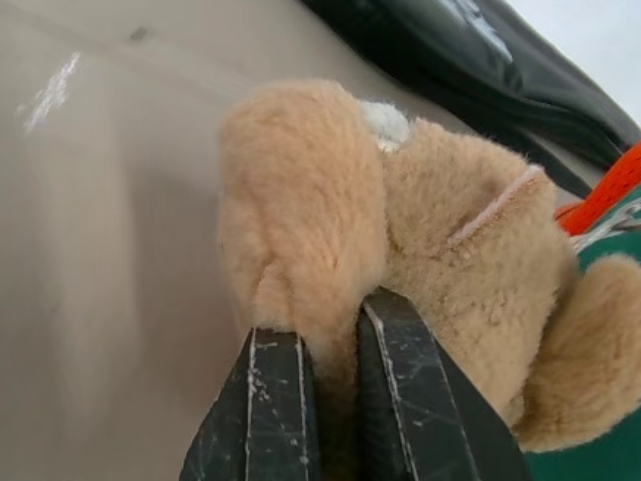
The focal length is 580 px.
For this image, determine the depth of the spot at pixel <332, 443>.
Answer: 8.0 centimeters
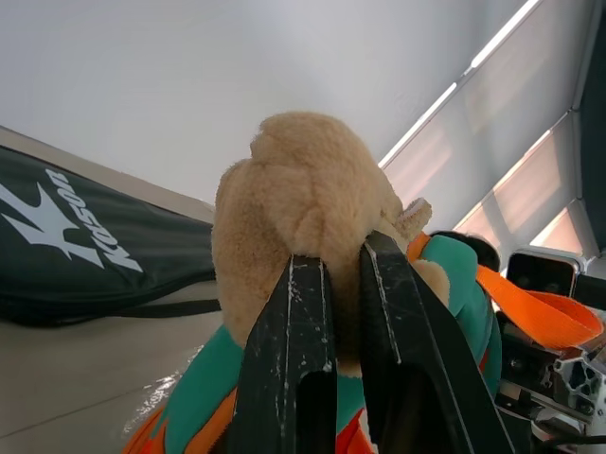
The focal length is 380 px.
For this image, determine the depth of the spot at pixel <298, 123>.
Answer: 9.9 centimeters
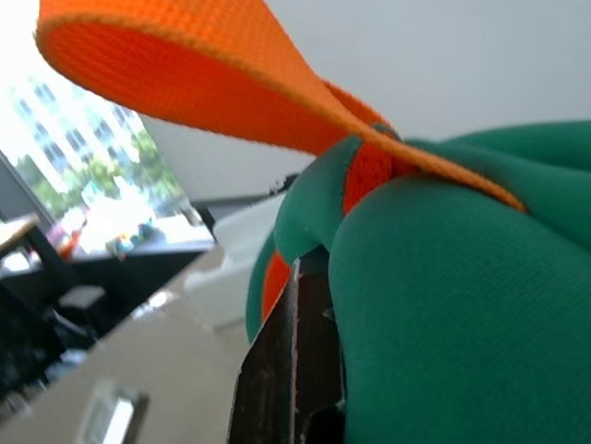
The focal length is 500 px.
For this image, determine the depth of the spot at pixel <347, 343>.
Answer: 6.5 centimeters
